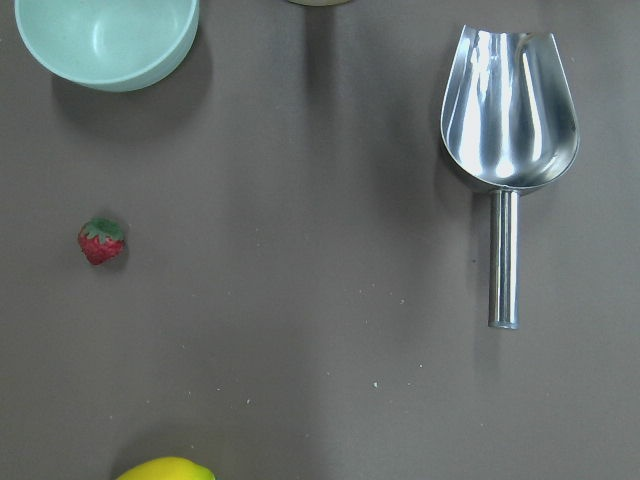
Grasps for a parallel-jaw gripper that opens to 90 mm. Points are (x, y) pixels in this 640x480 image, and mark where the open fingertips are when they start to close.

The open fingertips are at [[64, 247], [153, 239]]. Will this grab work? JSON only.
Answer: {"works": true}

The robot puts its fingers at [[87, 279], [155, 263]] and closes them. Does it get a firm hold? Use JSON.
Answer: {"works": false, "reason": "misses"}

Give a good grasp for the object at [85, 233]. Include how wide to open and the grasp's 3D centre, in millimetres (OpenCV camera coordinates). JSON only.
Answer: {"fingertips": [[97, 279], [115, 208]], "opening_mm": 57, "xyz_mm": [-168, 4, 362]}

